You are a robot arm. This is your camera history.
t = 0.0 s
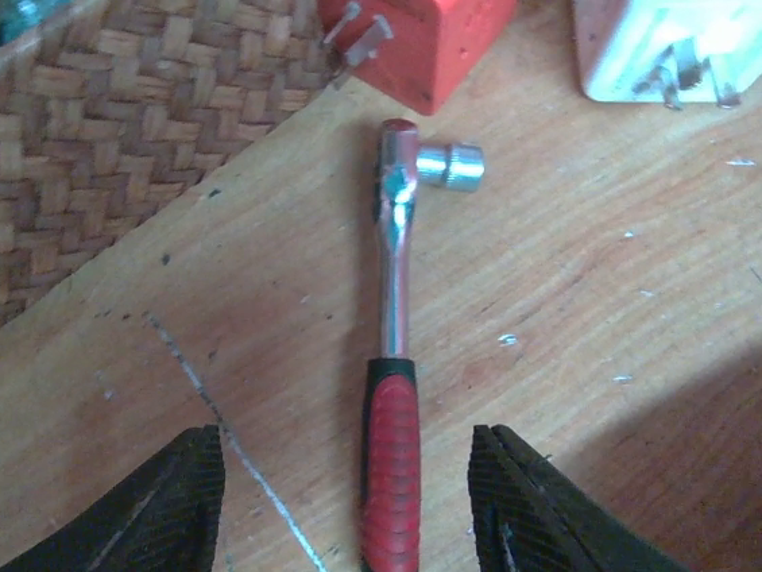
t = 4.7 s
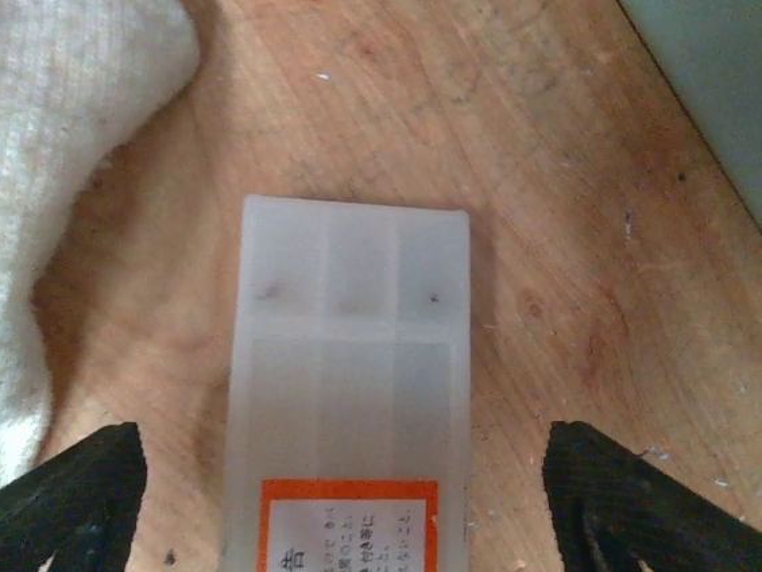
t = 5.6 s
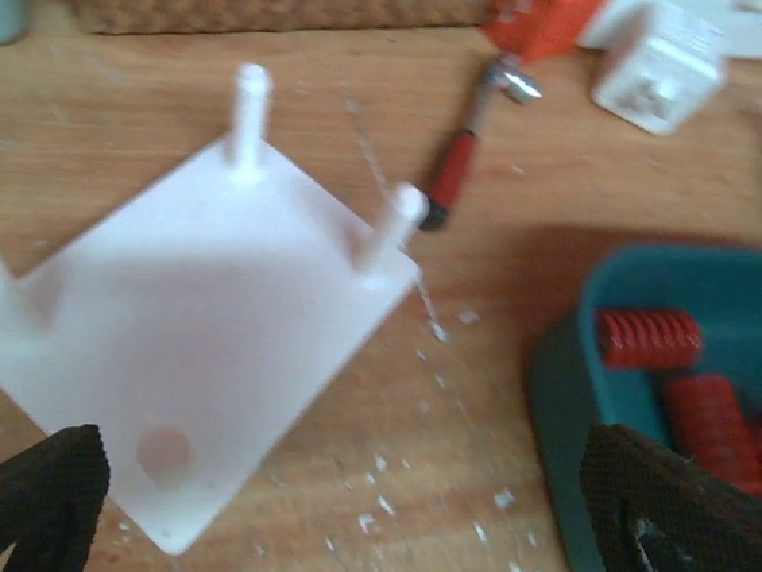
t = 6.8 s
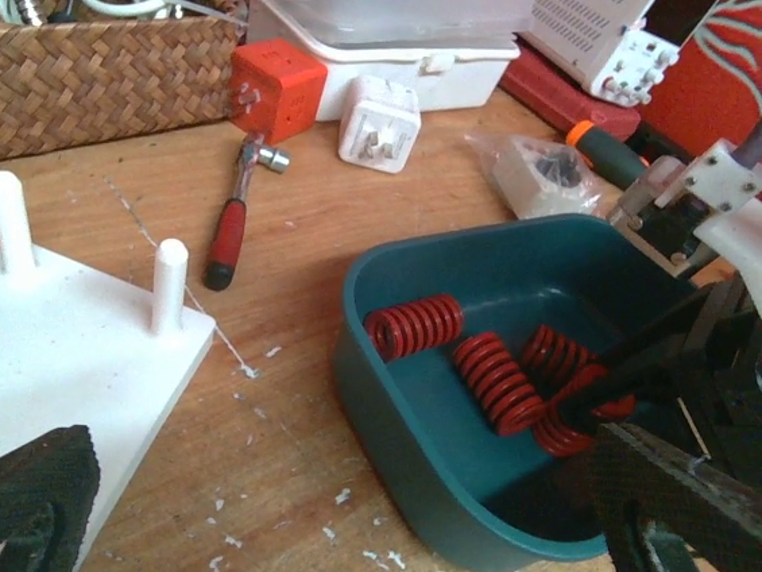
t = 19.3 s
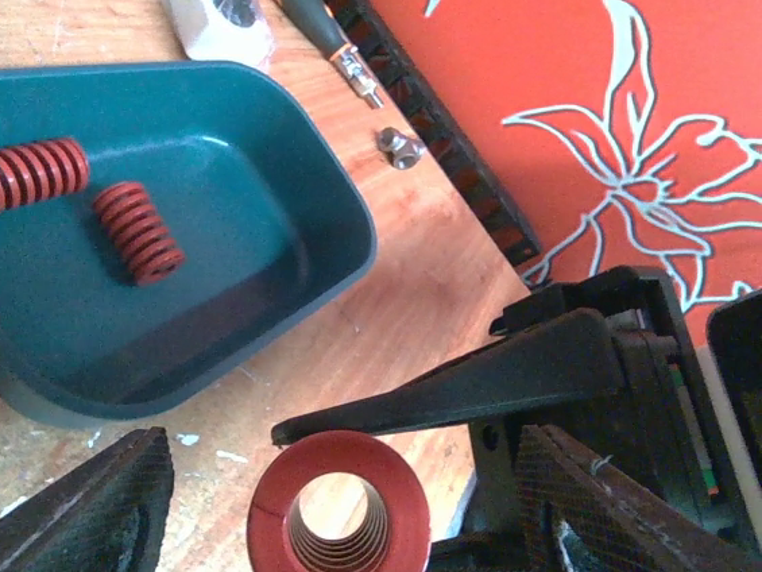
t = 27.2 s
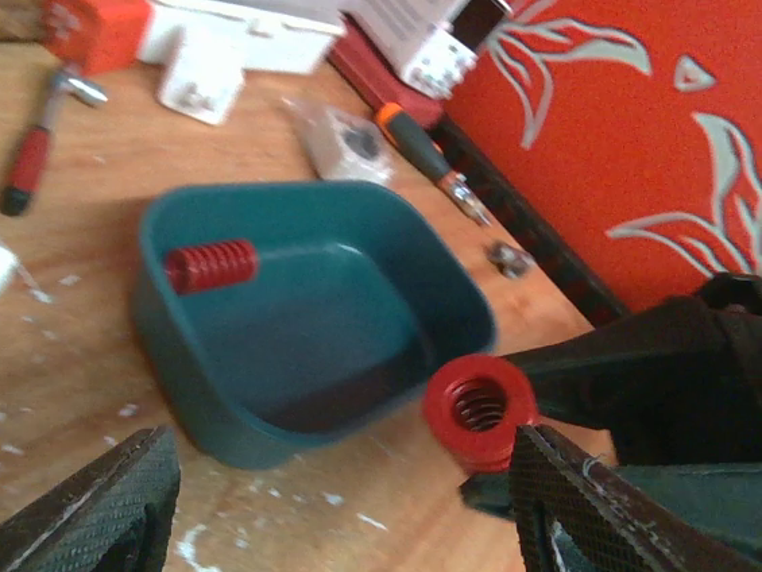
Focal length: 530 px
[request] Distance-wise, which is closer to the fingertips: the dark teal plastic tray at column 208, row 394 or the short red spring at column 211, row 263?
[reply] the dark teal plastic tray
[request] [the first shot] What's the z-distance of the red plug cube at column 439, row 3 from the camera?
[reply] approx. 0.155 m
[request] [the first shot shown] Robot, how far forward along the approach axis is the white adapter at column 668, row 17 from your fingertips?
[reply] approx. 0.106 m
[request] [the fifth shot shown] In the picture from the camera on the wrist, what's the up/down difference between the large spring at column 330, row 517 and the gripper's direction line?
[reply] down: 0.199 m
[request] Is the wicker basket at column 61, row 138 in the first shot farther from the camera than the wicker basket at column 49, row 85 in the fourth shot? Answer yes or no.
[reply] no
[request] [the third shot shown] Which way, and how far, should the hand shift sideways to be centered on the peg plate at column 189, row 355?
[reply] left: 0.062 m
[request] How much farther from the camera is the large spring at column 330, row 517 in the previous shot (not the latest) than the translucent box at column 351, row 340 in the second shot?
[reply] 0.209 m
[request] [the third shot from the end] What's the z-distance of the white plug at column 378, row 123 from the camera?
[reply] approx. 0.416 m
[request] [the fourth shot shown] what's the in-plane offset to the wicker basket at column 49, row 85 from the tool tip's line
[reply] left: 0.179 m, then up: 0.034 m
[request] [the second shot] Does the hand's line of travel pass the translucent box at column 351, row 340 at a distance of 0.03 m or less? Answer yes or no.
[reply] yes
